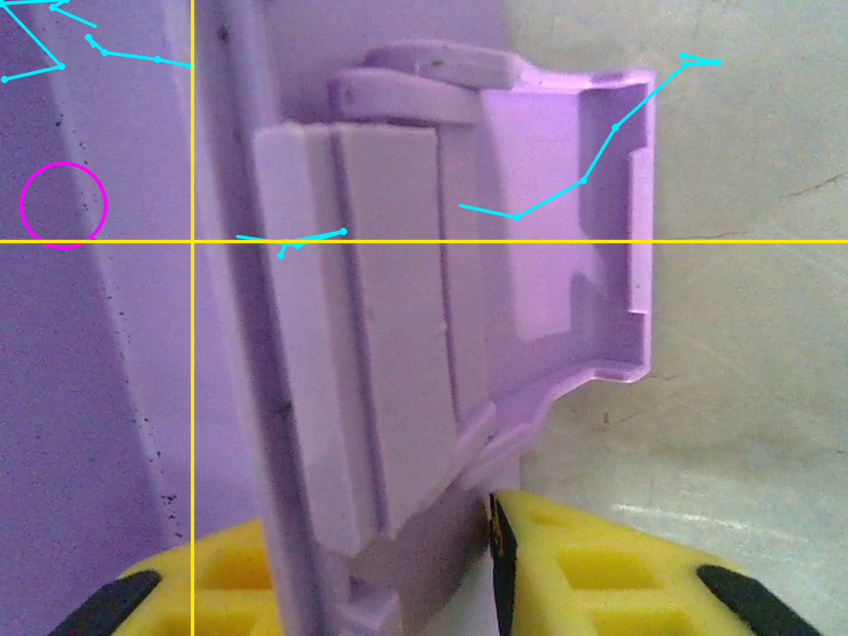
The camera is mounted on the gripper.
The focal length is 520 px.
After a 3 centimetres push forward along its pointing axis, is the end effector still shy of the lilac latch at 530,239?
nope
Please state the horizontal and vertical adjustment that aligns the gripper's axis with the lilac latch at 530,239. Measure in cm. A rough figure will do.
right 2 centimetres and up 5 centimetres
